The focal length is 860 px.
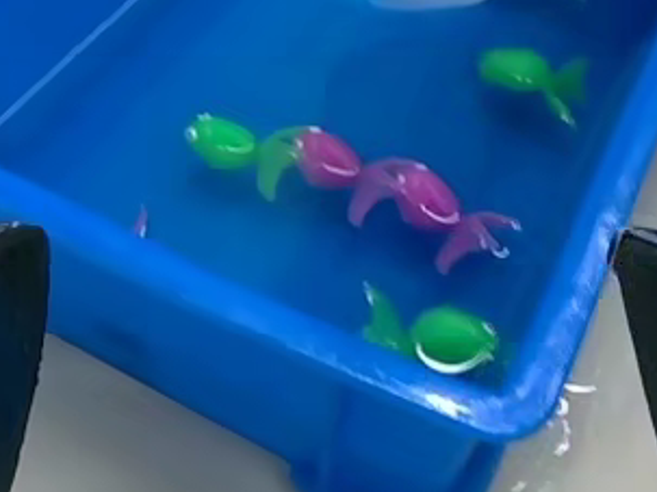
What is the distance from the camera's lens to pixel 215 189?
0.272m

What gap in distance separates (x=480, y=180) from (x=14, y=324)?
21.4 cm

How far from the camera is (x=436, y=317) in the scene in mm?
232

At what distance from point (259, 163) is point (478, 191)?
70mm

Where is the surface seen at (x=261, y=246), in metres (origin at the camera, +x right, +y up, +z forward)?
(-0.021, 0.000, 0.259)

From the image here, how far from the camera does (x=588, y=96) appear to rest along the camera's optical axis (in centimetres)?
30.1

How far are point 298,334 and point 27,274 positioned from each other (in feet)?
0.281

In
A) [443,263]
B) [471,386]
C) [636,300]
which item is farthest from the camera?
[443,263]

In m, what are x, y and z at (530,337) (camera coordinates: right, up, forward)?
(0.040, -0.018, 0.172)

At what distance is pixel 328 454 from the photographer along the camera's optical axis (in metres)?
0.201

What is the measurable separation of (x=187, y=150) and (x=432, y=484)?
14.6 centimetres

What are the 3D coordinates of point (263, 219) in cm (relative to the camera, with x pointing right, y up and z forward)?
(-2.1, 0.8, 26.5)

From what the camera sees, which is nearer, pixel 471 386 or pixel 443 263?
pixel 471 386

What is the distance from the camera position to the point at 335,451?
0.199 metres

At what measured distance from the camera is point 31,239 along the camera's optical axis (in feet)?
0.290

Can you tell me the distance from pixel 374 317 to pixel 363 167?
0.049 m

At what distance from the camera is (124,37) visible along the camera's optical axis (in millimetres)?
298

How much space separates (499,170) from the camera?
281 mm

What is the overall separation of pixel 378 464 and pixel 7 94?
0.529ft

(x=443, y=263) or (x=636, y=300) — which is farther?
(x=443, y=263)

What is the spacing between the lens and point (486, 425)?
0.156 metres

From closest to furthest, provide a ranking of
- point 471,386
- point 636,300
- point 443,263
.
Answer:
point 636,300
point 471,386
point 443,263
